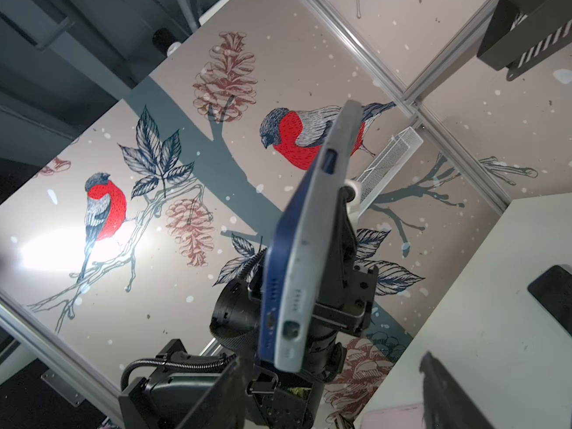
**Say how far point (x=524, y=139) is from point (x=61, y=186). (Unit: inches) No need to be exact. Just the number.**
43

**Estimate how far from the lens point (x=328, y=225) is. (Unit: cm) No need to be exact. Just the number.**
11

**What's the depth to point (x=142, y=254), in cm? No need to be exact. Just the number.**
80

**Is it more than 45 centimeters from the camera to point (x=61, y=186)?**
Yep.

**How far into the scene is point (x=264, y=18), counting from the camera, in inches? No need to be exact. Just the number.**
32

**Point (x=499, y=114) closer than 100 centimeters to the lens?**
Yep.

